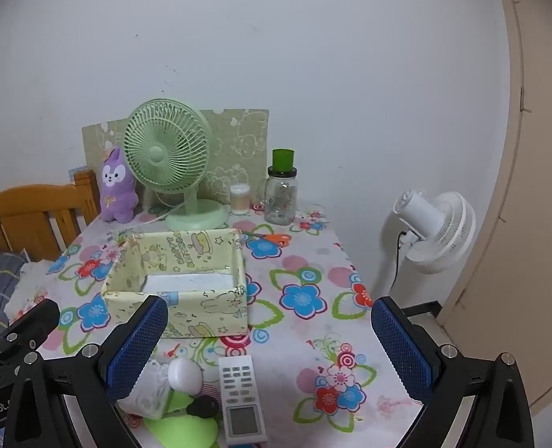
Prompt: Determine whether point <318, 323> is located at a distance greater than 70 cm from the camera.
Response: no

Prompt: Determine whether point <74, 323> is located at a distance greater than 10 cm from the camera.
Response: yes

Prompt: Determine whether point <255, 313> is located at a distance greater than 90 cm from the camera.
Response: no

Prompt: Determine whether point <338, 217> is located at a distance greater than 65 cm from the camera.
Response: yes

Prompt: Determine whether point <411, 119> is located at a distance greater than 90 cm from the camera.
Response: no

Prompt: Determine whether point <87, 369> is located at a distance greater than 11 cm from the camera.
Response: no

